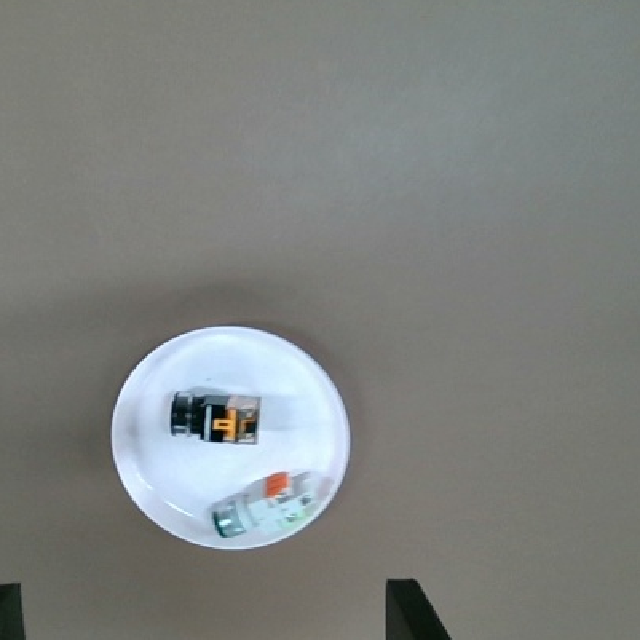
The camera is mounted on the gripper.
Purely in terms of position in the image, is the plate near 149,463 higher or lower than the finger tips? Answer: higher
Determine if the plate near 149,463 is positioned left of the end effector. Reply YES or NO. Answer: YES
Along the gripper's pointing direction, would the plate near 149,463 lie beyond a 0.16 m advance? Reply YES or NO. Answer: YES
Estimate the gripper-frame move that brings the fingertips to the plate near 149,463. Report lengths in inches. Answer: left by 2.5 in, down by 2.2 in, forward by 13.1 in
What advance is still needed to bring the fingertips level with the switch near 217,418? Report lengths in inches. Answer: 11.6 in
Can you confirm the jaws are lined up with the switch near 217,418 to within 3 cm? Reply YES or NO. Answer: YES
